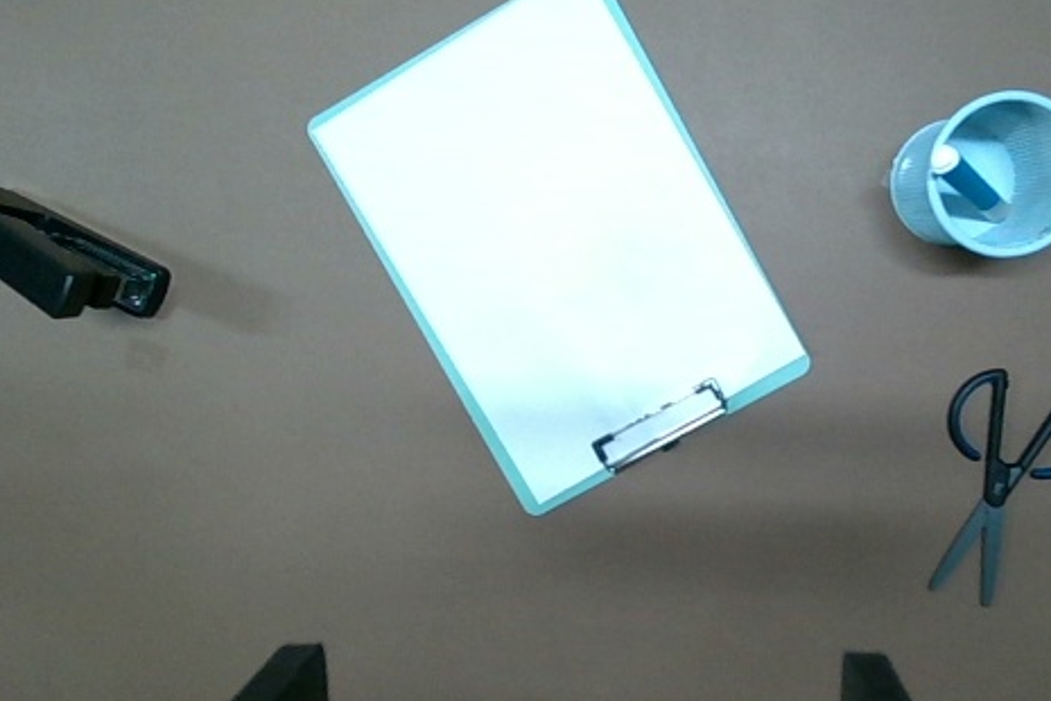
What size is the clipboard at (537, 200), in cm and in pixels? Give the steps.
Real size ≈ 30.8 cm
Opposite edges: (447, 38), (672, 444)
Apparent size = √((672 - 447)² + (444 - 38)²) = 464 px
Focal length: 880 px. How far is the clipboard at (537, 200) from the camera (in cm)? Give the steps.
Distance = focal length · real size / apparent size = 880 · 30.8 / 464 = 58.4 cm
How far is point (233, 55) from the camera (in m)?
0.586
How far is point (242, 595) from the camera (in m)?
0.631
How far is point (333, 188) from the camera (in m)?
0.593
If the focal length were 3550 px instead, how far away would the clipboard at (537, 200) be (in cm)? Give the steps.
Distance = focal length · real size / apparent size = 3550 · 30.8 / 464 = 235.6 cm
